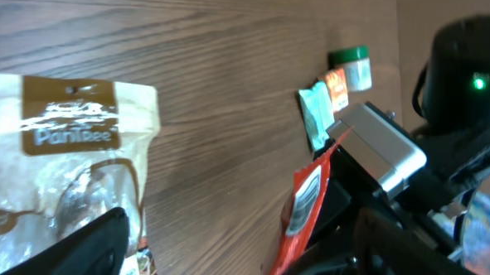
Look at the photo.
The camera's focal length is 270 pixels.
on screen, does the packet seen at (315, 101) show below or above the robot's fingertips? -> Above.
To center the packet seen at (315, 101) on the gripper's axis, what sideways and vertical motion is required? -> Right 0.135 m, down 0.095 m.
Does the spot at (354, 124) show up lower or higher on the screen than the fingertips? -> Higher.
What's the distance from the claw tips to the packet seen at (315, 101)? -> Approximately 0.405 m.
